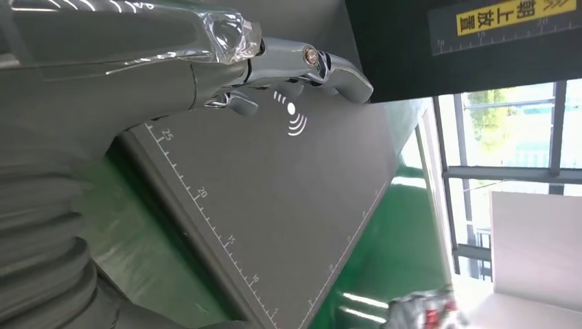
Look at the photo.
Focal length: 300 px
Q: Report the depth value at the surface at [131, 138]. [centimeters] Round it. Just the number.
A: 16
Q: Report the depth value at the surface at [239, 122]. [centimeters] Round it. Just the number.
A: 21
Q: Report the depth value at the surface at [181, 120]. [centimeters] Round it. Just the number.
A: 18
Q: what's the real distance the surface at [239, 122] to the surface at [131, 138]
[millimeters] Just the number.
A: 73
